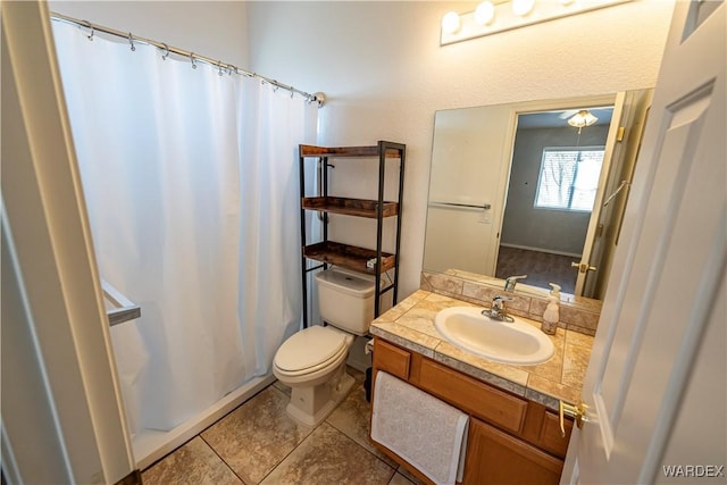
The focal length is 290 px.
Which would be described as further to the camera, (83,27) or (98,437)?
(83,27)

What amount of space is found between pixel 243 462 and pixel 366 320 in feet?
3.07

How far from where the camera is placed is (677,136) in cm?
47

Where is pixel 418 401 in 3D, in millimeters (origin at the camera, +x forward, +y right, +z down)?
(1223, 229, 660)

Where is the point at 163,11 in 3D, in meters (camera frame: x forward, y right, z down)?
(1.79, -1.22, -1.40)

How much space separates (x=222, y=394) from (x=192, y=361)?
1.10 ft

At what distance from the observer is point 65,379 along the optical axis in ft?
1.17

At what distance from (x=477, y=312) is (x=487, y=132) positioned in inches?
34.8

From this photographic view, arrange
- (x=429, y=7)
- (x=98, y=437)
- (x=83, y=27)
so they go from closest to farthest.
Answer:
(x=98, y=437)
(x=83, y=27)
(x=429, y=7)

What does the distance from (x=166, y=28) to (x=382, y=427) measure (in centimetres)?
258

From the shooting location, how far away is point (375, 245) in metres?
1.92

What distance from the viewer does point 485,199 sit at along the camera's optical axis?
4.94 feet

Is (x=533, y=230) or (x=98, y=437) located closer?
(x=98, y=437)

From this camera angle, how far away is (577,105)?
1.21m

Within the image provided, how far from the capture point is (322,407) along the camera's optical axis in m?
1.77

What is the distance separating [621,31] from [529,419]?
4.72 feet

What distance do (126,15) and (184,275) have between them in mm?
1510

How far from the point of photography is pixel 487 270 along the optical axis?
60.5 inches

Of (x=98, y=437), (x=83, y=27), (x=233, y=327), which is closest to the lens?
(x=98, y=437)

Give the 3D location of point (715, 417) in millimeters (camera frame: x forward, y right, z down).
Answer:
(317, 378, 188)

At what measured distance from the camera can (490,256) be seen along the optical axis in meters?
1.53

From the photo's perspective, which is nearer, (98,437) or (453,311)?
(98,437)

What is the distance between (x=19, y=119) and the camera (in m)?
0.30
